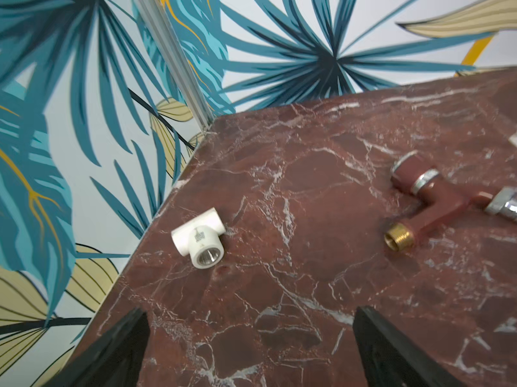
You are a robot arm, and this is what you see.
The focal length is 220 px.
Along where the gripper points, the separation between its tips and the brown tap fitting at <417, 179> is 14 centimeters.
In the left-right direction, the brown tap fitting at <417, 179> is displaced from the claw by 17 centimeters right.
